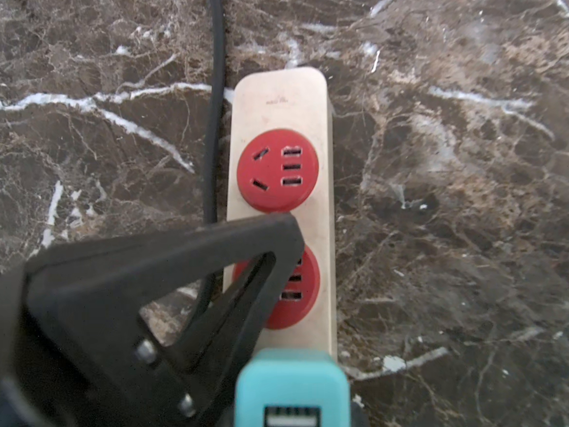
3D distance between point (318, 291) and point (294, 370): 6 centimeters
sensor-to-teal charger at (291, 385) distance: 7 centimeters
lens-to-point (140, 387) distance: 8 centimeters
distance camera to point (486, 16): 18 centimeters
